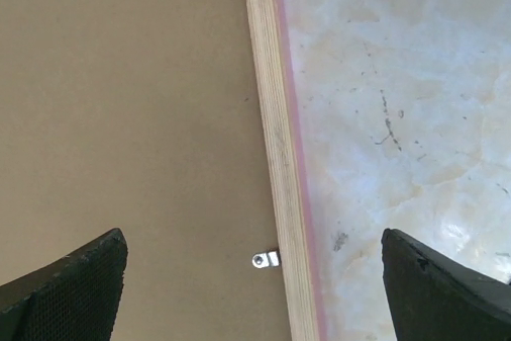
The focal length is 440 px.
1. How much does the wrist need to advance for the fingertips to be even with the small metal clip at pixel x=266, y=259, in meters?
0.047 m
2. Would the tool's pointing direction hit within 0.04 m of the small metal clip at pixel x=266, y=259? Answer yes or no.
no
